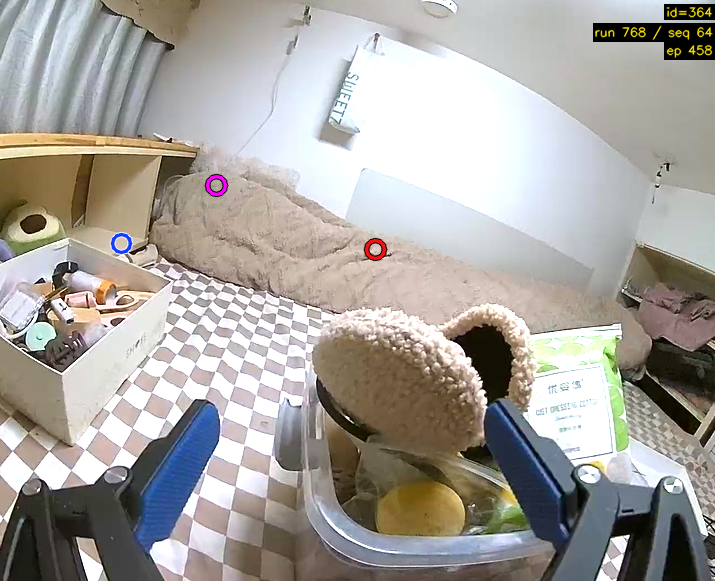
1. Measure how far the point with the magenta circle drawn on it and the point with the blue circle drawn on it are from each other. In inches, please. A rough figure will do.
My estimate is 13 inches.
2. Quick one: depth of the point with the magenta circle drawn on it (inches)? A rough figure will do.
Approximately 35 inches.
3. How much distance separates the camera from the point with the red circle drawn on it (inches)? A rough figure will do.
The point with the red circle drawn on it sits about 42 inches away.
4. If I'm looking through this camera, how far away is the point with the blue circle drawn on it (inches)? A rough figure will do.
That's 29 inches.
